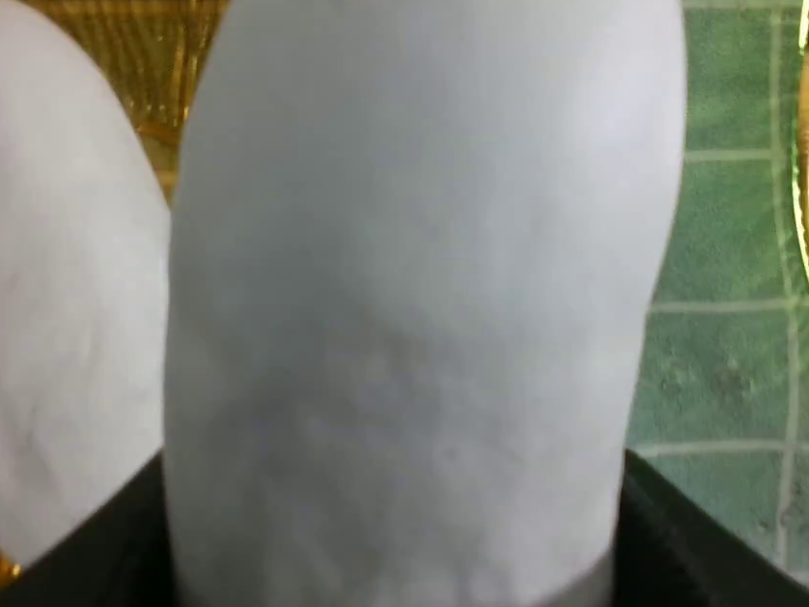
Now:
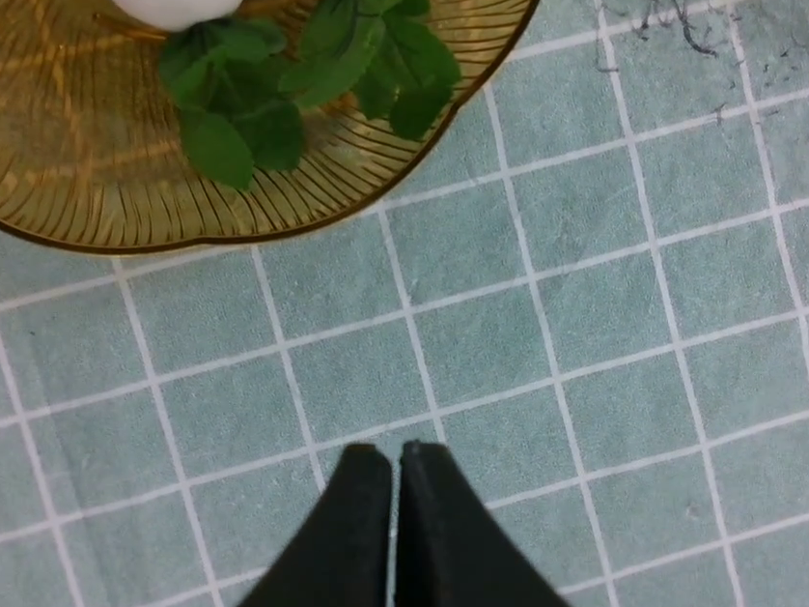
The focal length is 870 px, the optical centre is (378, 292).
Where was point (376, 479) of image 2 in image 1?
on the gripper
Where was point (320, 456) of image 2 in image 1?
out of view
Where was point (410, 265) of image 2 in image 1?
out of view
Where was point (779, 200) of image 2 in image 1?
out of view
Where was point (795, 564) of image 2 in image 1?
out of view
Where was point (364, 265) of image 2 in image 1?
out of view
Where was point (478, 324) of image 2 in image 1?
out of view
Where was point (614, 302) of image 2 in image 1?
out of view
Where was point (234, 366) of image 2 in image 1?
out of view
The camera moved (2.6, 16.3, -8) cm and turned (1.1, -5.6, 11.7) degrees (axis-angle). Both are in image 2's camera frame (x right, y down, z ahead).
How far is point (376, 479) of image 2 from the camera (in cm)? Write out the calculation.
Match in image 1: it moves with the camera, so can't triangulate
Depth ≈ 10.2 cm
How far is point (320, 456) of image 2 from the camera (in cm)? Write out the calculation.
Match in image 1: out of view, so can't triangulate
Depth ≈ 31.7 cm
